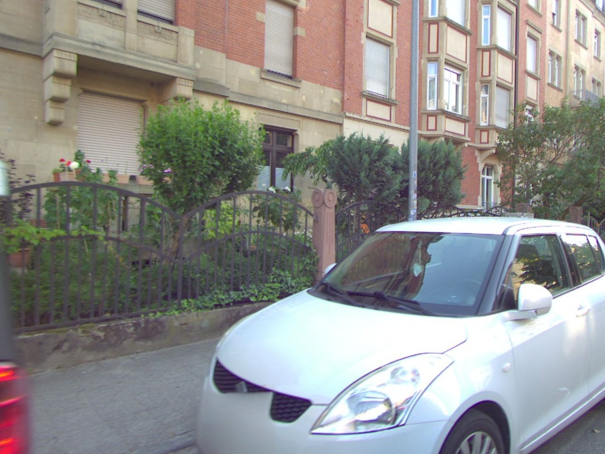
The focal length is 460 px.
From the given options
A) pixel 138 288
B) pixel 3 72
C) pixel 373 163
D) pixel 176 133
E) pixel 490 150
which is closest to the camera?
pixel 3 72

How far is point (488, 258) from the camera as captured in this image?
14.9 feet

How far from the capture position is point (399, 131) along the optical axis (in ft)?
55.7

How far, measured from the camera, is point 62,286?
4454 mm

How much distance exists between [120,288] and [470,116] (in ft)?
55.9

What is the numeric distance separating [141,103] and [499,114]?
669 inches

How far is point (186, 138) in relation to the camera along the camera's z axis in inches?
197

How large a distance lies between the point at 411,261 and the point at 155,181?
2.88 m

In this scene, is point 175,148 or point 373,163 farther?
point 373,163

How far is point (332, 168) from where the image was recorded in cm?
737

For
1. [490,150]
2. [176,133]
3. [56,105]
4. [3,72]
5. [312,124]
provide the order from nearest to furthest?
[3,72], [176,133], [56,105], [312,124], [490,150]

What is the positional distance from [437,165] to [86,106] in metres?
7.37

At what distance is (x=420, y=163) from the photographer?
7.95 meters

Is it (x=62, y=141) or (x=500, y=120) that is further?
(x=500, y=120)

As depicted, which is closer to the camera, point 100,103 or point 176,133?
point 176,133

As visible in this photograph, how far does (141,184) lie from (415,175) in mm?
4724

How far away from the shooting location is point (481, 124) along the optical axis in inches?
820

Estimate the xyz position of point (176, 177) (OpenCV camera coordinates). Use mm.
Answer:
(-1456, -560, 5395)

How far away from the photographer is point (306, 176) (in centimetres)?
1418

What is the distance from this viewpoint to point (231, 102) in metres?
5.62

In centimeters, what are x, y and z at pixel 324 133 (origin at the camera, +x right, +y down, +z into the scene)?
(71, -285, 1464)

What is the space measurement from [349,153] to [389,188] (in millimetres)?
821

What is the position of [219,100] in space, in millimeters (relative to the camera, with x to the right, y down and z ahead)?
(-935, -1385, 5225)
